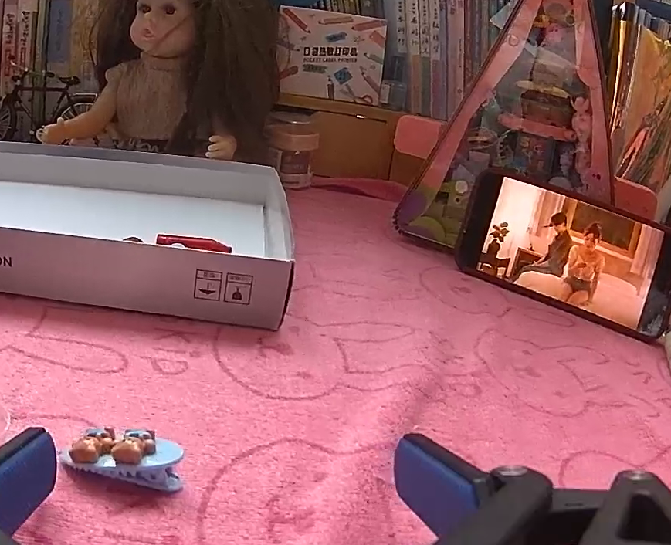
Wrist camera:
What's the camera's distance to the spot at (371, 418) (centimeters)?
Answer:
22.1 centimeters.
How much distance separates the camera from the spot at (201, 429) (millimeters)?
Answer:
193 millimeters.
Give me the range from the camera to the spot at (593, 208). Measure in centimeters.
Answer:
38.6 centimeters.
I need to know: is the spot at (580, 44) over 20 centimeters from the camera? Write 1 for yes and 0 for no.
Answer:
1
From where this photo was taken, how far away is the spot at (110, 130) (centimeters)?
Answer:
52.2 centimeters.
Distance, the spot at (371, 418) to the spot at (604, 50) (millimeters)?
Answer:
616 millimeters.
